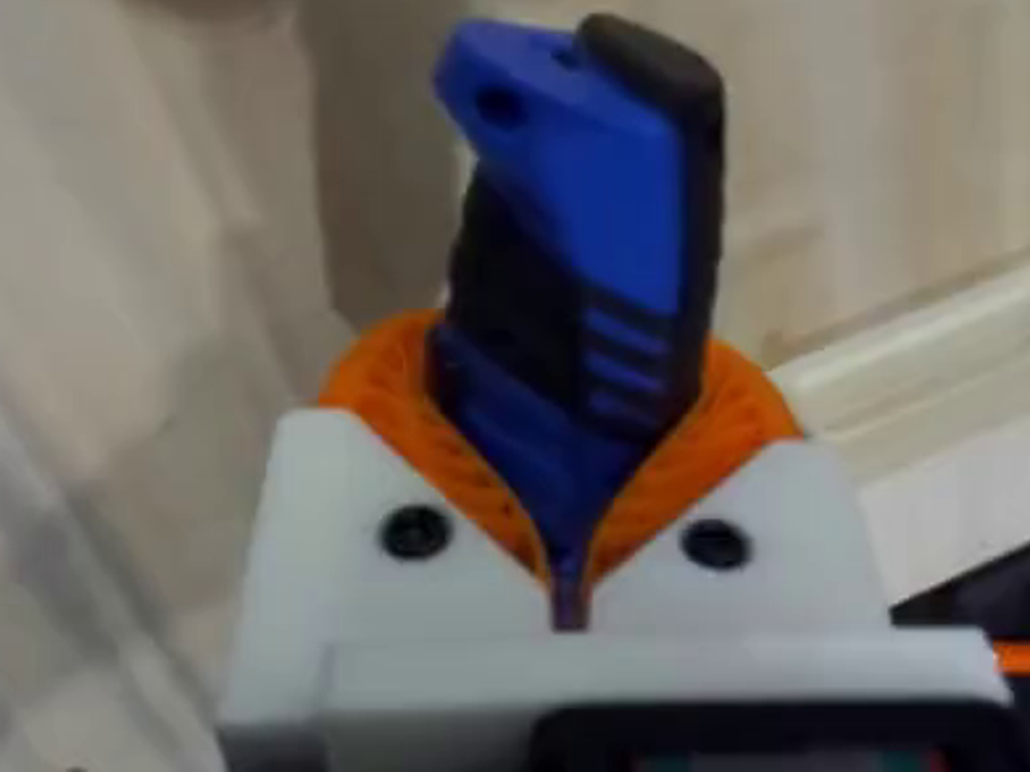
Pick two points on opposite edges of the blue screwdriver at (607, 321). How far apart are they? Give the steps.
True span ≈ 4.6 cm
Edge pixels: (446, 318), (710, 323)
Span in the image = sqrt((710 - 446)^2 + (323 - 318)^2) = 264 px
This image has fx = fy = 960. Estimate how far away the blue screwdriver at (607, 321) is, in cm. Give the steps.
Depth = focal length * true span / span in the image = 960 * 4.6 / 264 = 16.7 cm
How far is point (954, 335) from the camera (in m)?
0.440
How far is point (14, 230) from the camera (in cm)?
30.2
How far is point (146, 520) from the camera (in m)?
0.356
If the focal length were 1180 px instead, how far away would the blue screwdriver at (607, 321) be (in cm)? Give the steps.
Depth = focal length * true span / span in the image = 1180 * 4.6 / 264 = 20.6 cm
